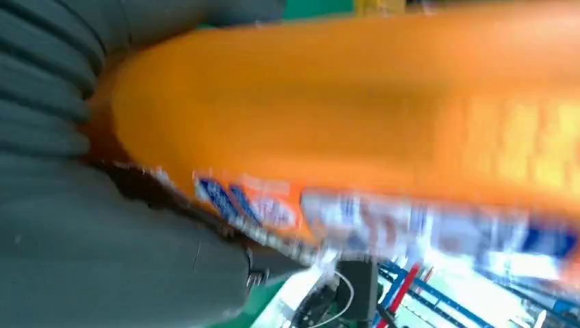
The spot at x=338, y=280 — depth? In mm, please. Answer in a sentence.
I'd estimate 952 millimeters.
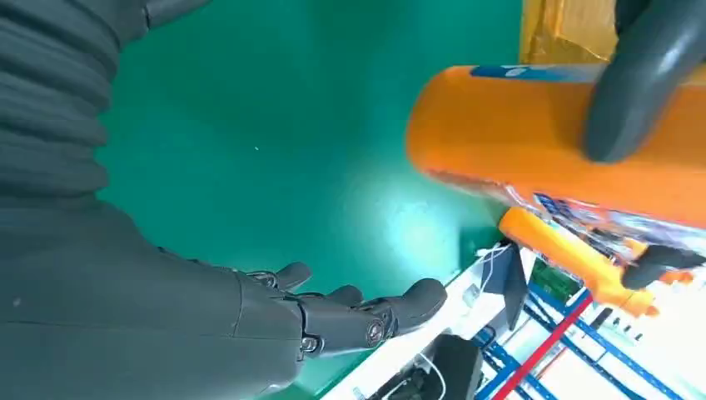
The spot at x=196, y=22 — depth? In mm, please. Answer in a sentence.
I'd estimate 222 millimeters.
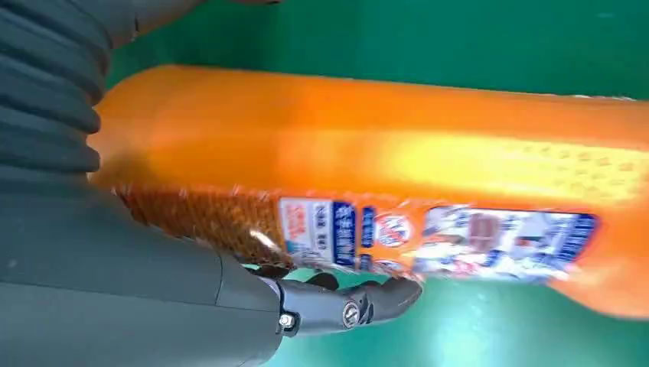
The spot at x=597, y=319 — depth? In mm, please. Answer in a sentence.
I'd estimate 198 millimeters.
